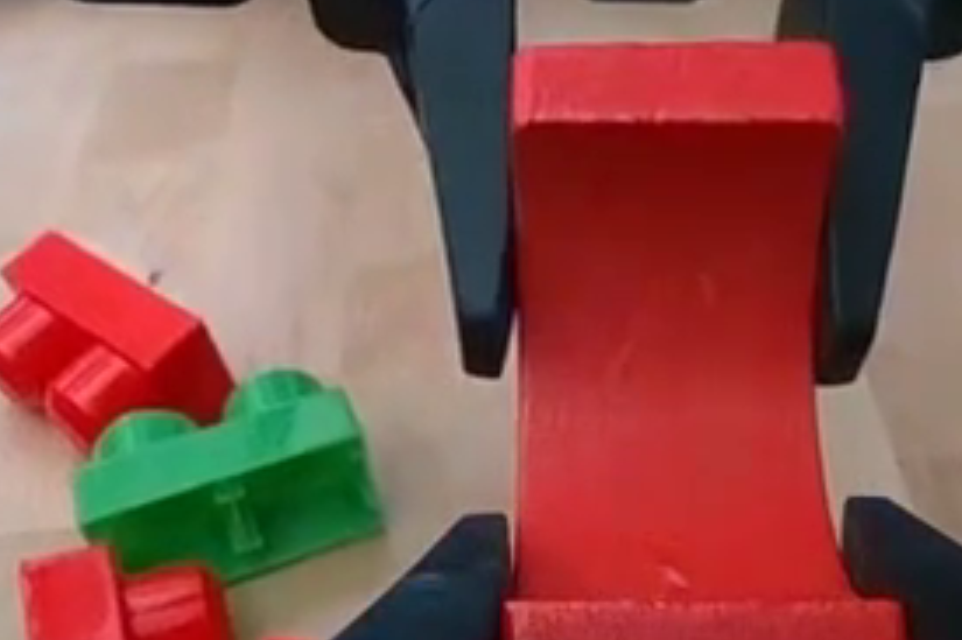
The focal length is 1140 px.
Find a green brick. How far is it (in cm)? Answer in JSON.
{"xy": [243, 494], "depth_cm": 25.1}
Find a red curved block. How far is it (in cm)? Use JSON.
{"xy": [694, 638], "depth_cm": 8.2}
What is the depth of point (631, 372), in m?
0.103
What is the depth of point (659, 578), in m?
0.093
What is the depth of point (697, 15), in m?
0.432
